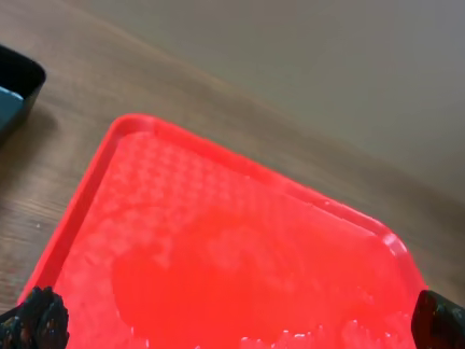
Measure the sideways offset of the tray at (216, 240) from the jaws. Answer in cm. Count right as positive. -2.1
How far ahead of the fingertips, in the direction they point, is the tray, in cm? 19.7
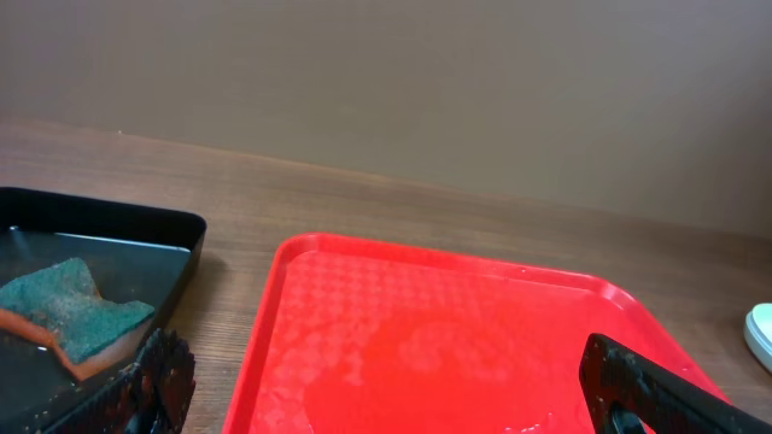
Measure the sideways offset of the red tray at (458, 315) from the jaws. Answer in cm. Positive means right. +6.9
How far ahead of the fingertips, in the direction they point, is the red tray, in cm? 22.7
